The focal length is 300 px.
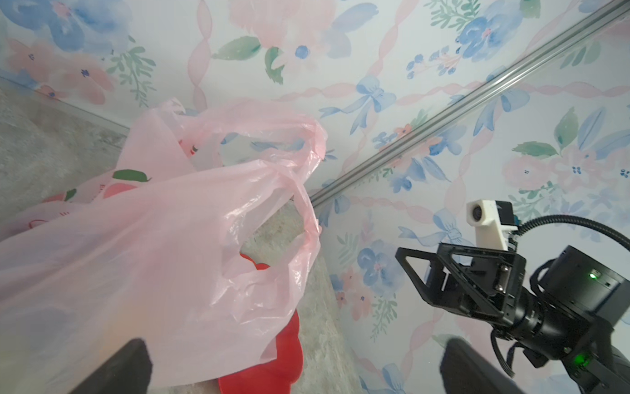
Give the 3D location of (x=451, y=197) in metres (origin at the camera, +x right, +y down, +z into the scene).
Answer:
(0.376, -0.002, 0.865)

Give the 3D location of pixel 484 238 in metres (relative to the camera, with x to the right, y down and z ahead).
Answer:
(0.223, 0.051, 0.418)

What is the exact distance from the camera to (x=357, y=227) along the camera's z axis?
3.274 feet

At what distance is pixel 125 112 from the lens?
22.08 inches

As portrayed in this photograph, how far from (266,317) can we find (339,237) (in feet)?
2.567

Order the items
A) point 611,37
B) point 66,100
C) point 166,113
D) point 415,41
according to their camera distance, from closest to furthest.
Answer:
point 166,113 < point 66,100 < point 415,41 < point 611,37

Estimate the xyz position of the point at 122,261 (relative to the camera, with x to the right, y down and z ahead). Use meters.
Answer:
(-0.158, 0.049, 0.244)

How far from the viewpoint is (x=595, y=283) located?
357mm

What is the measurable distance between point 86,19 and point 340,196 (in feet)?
2.628

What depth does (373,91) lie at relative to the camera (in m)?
0.746

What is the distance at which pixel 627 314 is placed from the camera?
632 mm

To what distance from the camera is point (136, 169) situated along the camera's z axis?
27.3 centimetres

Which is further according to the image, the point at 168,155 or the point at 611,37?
the point at 611,37

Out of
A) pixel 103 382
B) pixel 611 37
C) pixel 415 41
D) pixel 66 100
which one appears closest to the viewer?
pixel 103 382

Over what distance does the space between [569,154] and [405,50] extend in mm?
452

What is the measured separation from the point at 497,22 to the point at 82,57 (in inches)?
32.55

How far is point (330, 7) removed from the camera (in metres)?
0.531

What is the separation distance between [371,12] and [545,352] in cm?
55.6

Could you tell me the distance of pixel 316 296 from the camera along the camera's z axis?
84.6cm

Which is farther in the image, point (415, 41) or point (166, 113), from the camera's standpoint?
point (415, 41)

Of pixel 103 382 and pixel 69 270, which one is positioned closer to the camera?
pixel 103 382

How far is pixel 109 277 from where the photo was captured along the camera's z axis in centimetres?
24.5

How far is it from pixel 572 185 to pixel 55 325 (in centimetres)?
94.0
